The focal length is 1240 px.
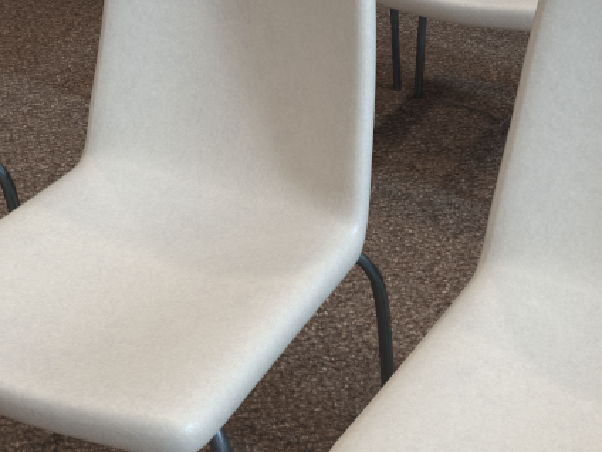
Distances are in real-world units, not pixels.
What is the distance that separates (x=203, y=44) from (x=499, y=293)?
53cm

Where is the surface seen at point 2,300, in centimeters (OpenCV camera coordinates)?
(-35, 8, 149)

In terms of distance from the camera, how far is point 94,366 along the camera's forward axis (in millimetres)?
1389

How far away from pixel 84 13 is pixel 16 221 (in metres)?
1.95

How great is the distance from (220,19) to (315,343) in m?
0.72

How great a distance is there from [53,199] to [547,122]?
66cm

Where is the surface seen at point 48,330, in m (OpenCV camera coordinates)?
(-0.28, 0.11, 1.46)

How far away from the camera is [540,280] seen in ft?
4.87

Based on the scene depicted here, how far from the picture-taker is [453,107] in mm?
2935

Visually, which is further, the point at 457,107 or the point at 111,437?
the point at 457,107

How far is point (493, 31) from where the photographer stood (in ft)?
10.9

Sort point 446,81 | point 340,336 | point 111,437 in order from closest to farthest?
point 111,437, point 340,336, point 446,81

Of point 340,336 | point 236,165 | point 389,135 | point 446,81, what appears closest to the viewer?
point 236,165

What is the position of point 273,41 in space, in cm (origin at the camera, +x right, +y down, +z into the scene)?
(-4, -24, 162)

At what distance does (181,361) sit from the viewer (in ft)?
4.51

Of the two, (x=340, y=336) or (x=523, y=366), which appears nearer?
(x=523, y=366)

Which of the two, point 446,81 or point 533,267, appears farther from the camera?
point 446,81

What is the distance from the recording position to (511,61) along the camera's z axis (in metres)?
3.15

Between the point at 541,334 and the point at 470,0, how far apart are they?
1.02m

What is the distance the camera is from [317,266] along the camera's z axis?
1522mm

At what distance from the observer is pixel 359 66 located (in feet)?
5.01

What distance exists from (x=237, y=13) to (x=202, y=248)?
1.02 feet

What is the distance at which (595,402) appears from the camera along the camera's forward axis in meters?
1.34
